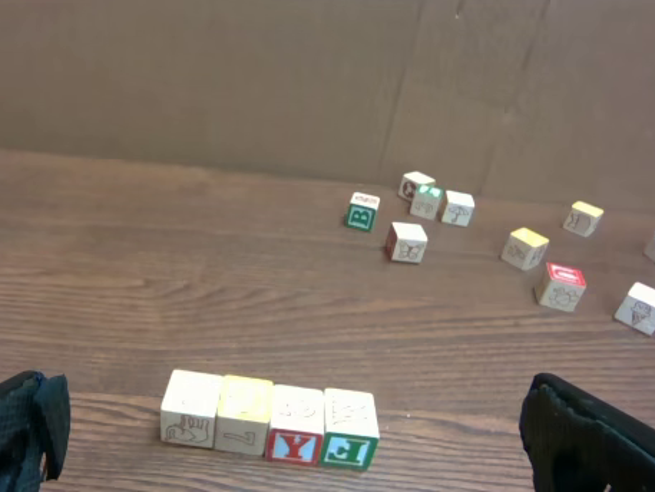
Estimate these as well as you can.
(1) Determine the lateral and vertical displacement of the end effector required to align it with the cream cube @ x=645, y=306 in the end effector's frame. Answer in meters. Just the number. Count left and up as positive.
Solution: [-0.323, -0.162]
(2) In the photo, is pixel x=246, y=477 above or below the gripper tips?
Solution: below
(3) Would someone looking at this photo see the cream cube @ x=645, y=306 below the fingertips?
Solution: no
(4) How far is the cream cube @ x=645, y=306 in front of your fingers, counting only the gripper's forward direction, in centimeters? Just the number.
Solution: 26.5
